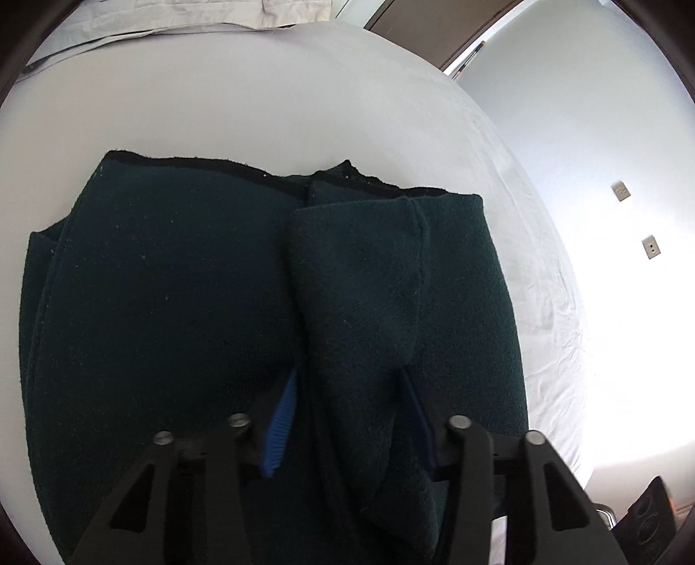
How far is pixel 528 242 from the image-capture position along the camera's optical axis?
0.392 metres

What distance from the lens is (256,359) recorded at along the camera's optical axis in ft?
0.399

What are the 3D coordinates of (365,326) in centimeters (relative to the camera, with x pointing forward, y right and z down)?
(13.6, 0.9, 1.4)

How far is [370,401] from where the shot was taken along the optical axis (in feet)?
0.382

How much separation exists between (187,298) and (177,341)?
23mm

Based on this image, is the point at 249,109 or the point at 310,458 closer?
the point at 310,458

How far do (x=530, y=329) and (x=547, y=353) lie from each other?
2.53 inches

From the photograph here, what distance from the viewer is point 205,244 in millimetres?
128

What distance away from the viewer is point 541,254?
0.411 meters

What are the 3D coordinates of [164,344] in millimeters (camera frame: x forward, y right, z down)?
(107, -89, 23)

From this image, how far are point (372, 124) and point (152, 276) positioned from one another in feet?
0.963

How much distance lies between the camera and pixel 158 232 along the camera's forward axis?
117 mm

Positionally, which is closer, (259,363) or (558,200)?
(259,363)

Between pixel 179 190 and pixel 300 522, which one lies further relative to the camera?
pixel 179 190

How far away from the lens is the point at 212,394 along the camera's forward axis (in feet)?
0.349

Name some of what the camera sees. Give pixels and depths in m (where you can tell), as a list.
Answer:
- dark green knitted garment (165, 304): 0.113 m
- door (434, 31)
- white bed (269, 95): 0.213 m

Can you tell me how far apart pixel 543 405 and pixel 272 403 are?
0.341 meters

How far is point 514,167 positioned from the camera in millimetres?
585
